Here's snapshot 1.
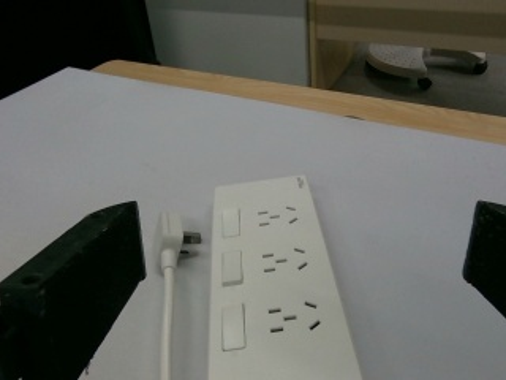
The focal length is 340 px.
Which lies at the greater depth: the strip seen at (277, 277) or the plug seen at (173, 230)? the plug
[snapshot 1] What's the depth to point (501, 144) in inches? approx. 13.6 in
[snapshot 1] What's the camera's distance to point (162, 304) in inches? approx. 10.2 in
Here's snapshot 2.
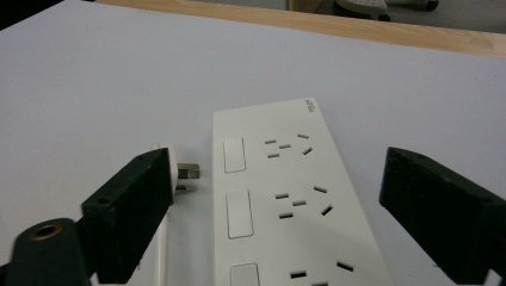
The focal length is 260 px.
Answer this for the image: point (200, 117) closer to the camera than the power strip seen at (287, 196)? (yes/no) no
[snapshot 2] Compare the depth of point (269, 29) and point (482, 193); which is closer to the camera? point (482, 193)
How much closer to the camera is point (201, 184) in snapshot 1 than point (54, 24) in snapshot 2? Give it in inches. 3.2 in
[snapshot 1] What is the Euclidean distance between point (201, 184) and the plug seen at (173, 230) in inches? approx. 3.8 in
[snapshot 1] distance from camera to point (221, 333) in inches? approx. 8.3 in
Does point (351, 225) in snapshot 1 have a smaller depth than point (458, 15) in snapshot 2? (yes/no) yes
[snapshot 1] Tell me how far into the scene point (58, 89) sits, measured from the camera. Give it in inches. approx. 23.5 in
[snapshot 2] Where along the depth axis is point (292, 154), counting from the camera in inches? approx. 6.9 in
